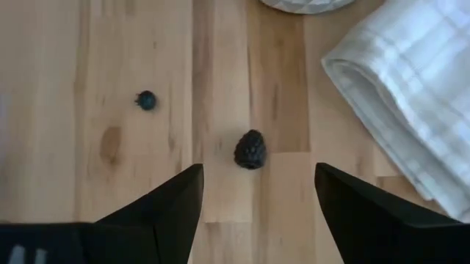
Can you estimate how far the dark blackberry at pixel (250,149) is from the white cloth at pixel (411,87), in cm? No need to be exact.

11cm

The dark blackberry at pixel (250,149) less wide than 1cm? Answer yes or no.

no

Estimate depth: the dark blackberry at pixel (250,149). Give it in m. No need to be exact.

0.16m

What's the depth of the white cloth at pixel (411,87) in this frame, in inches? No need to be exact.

6in

